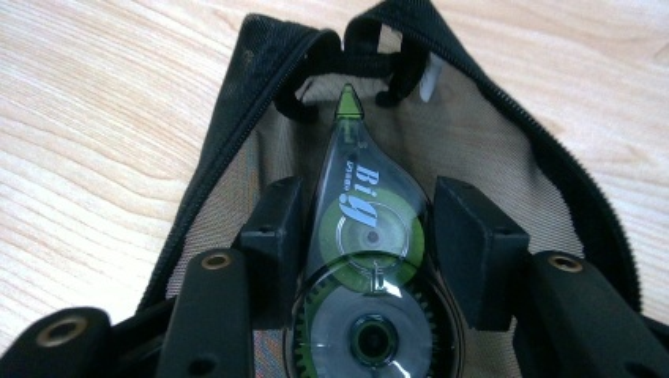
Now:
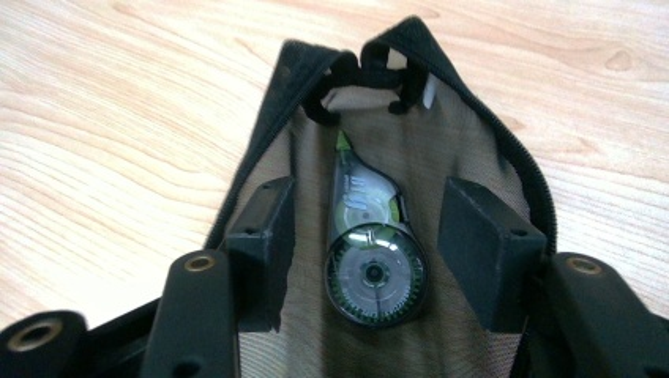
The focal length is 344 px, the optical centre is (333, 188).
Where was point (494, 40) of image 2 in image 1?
[525, 24]
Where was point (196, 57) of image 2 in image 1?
[163, 32]
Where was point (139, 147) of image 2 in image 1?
[92, 145]
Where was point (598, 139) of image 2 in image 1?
[648, 147]
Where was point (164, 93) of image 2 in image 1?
[124, 77]
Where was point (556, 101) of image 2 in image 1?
[598, 101]
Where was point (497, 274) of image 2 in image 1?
on the gripper
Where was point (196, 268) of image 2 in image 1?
on the gripper
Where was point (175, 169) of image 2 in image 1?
[140, 174]
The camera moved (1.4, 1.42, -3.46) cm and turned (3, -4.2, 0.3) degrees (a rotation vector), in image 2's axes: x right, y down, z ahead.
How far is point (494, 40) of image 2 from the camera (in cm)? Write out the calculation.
Match in image 1: (525, 24)
Lens distortion: small
Without the rotation = (525, 24) rotated by (-3, 4.2, -0.3) degrees = (554, 38)
Parallax in x = 554 - 494 = 60 px
Pixels from centre = 554 - 333 = 221 px
Depth = (focal length * move right - pixels from centre * move ahead) / parallax = (344 * 1.4 - 221 * (-3.46)) / 60 = (481.6 - (-764.66)) / 60 = 1246.26 / 60 = 20.8 cm
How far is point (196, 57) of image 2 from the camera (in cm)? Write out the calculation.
Match in image 1: (163, 32)
Lens distortion: small
Without the rotation = (163, 32) rotated by (-3, 4.2, -0.3) degrees = (196, 59)
Parallax in y = 59 - 57 = 2 px, too small to triangulate
Depth ~ 23.6 cm
